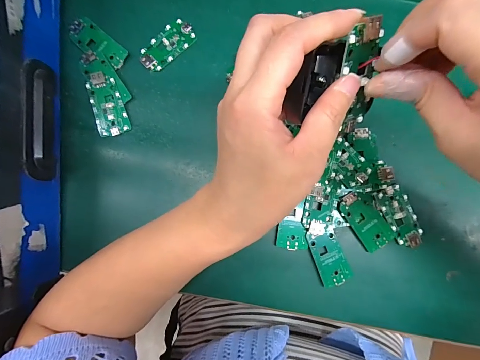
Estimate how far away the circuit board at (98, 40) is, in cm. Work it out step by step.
Opposite edges: (71, 23), (122, 65)
Physical size ≈ 6.9 cm
Size in the image = sqrt((122 - 71)^2 + (65 - 23)^2) = 66 px
Focal length ≈ 270 px
Depth = focal length * physical size / size in the image = 270 * 6.9 / 66 = 28.2 cm
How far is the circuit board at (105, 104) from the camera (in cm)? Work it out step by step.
Opposite edges: (95, 71), (116, 136)
Physical size ≈ 7.0 cm
Size in the image = sqrt((116 - 95)^2 + (136 - 71)^2) = 68 px
Depth = focal length * physical size / size in the image = 270 * 7.0 / 68 = 27.8 cm
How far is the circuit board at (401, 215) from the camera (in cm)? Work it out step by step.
Opposite edges: (384, 188), (414, 247)
Physical size ≈ 6.7 cm
Size in the image = sqrt((414 - 384)^2 + (247 - 188)^2) = 66 px
Depth = focal length * physical size / size in the image = 270 * 6.7 / 66 = 27.4 cm
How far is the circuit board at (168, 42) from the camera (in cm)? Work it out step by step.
Opposite edges: (143, 65), (190, 25)
Physical size ≈ 6.7 cm
Size in the image = sqrt((190 - 143)^2 + (65 - 25)^2) = 62 px
Depth = focal length * physical size / size in the image = 270 * 6.7 / 62 = 29.2 cm
